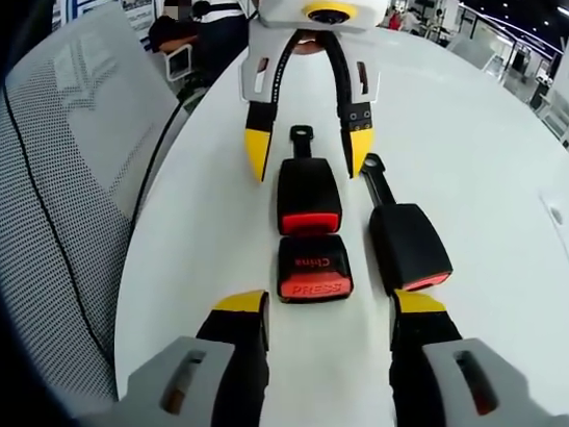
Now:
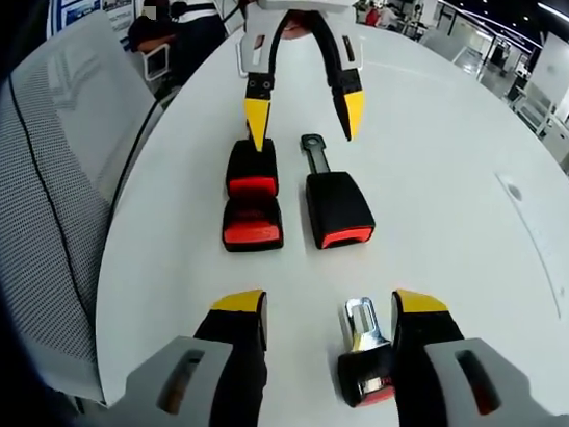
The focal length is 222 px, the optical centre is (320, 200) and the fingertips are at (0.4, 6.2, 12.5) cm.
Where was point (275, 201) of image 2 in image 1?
[339, 241]
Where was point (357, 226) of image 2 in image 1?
[435, 273]
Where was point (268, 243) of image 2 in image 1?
[337, 296]
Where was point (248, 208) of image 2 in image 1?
[310, 256]
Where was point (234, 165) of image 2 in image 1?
[283, 191]
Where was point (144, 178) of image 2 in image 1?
[164, 186]
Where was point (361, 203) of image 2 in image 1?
[437, 244]
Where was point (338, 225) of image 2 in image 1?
[415, 270]
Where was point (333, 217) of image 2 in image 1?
[408, 260]
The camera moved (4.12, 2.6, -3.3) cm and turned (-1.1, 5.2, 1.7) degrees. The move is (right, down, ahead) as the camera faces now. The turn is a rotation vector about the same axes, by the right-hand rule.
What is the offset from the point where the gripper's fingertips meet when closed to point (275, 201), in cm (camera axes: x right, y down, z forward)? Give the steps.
Match in image 1: (339, 241)
Lens distortion: small
Without the rotation = (339, 241) rotated by (1.1, -5.2, -1.7) degrees = (320, 236)
Parallax in x = 320 − 275 = 45 px
Pixels from centre = 320 − 320 = 0 px
Depth = (focal length × move right − pixels from centre × move ahead) ÷ parallax = (222 × 4.12 − 0 × (-3.3)) ÷ 45 = (914.64 − 0) ÷ 45 = 914.64 ÷ 45 = 20.3 cm
Right of the camera = (x − centre x) × depth ÷ focal length = (275 − 320) × 20.3 ÷ 222 = -4.1 cm
Down from the camera = (y − centre y) × depth ÷ focal length = (201 − 200) × 20.3 ÷ 222 = 0.1 cm
Offset = (right, down, depth) − fingertips = (-4.1, 0.1, 20.3) − (0.4, 6.2, 12.5) = (-4.5, -6.1, 7.8) cm
Is that point where the fingertips would close? no
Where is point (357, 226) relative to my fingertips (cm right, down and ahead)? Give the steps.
Match in image 1: (435, 273)
Lens distortion: too large to triangulate
Depth by eye ≈ 18.0 cm
Right of the camera = (x − centre x) × depth ÷ focal length = (357 − 320) × 18.0 ÷ 222 = 3.0 cm
Down from the camera = (y − centre y) × depth ÷ focal length = (226 − 200) × 18.0 ÷ 222 = 2.1 cm
Offset = (right, down, depth) − fingertips = (3.0, 2.1, 18.0) − (0.4, 6.2, 12.5) = (2.6, -4.1, 5.5) cm
Is that point where the fingertips would close? no
